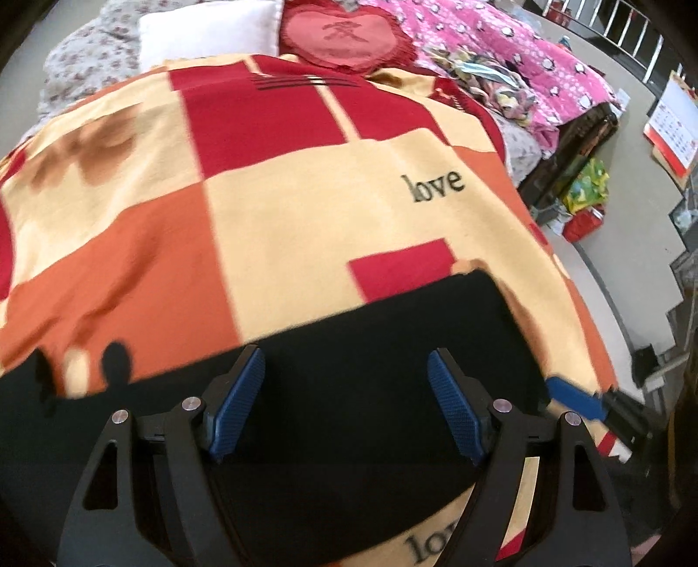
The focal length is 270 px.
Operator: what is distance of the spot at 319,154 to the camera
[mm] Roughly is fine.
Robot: About 198 mm.
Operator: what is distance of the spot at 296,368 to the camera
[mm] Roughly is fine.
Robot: About 131 mm.
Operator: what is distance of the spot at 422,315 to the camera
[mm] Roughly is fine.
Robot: About 153 mm.
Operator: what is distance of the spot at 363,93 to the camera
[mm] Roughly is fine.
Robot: About 223 mm.
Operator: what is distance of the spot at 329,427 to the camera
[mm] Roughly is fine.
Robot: About 119 mm.
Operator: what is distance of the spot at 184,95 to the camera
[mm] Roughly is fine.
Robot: About 161 mm.
